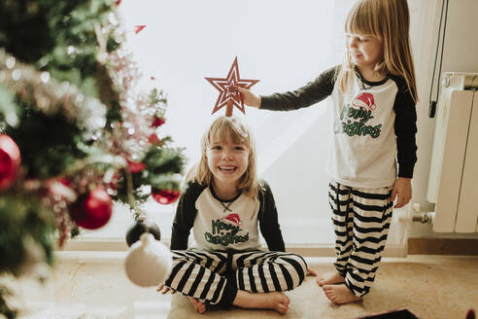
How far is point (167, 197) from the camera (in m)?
0.764
